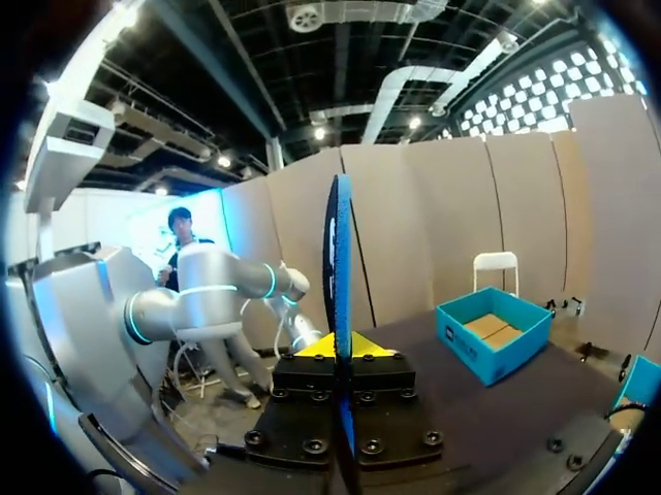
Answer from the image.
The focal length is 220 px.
Looking at this photo, would you say the point at <466, 175> is nearer to the camera than the teal box seen at <495, 325>?
[A] No
[B] Yes
Answer: A
Report the depth value at the point at <313, 104>.
[A] 2.70 meters
[B] 1.70 meters
[C] 6.86 meters
[D] 4.31 meters
Answer: D
How far does the camera sit from the point at <418, 172>?
[A] 3.06 meters
[B] 1.77 meters
Answer: B
Estimate the true distance between the point at <177, 171> and the point at <418, 172>.
[A] 8.14 meters
[B] 5.13 meters
Answer: B
Could you estimate how far the point at <280, 140> is from the camera?
[A] 4.97 meters
[B] 1.71 meters
[C] 1.00 meters
[D] 2.91 meters
Answer: A
How far is the point at <459, 406> from me, looking through this camera?
[A] 0.22 meters
[B] 0.82 meters
[C] 0.43 meters
[D] 0.12 meters
Answer: C
Estimate how far from the lens the point at <472, 130> is.
[A] 39.39 meters
[B] 4.18 meters
[C] 18.64 meters
[D] 8.82 meters
Answer: B
Please tell me the depth of the point at <177, 171> as seen from the camera.
[A] 14.68 meters
[B] 7.38 meters
[C] 3.70 meters
[D] 29.23 meters
Answer: C
